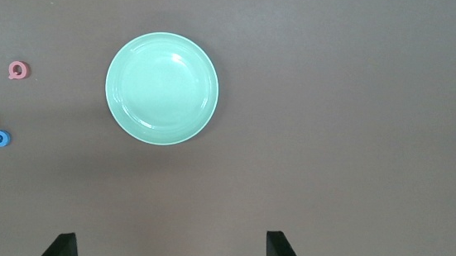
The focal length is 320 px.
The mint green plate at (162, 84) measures 19.7 cm across.
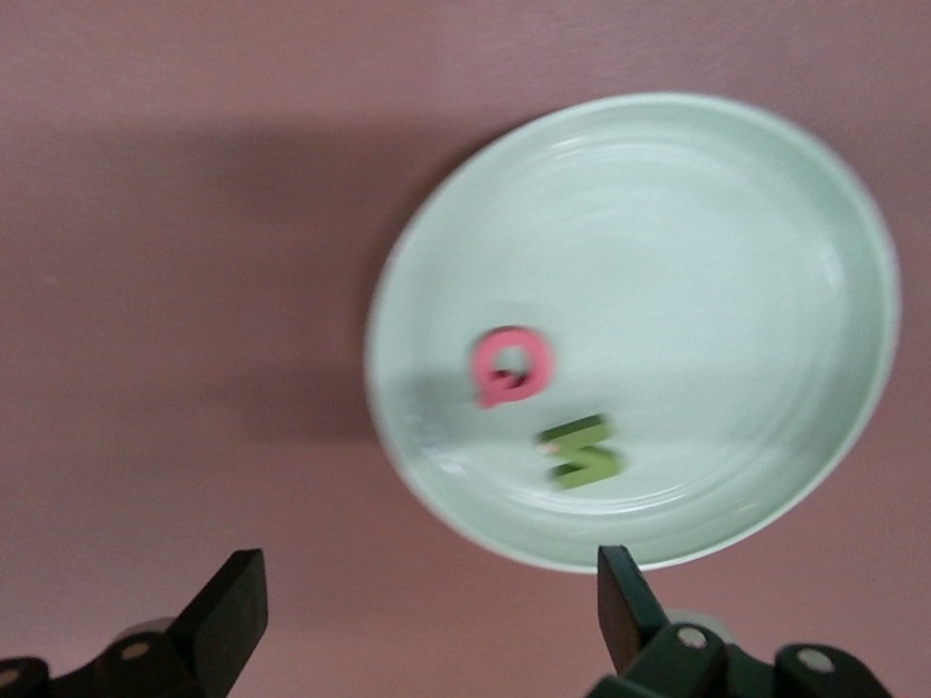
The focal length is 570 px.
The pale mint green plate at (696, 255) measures 19.5 cm across.
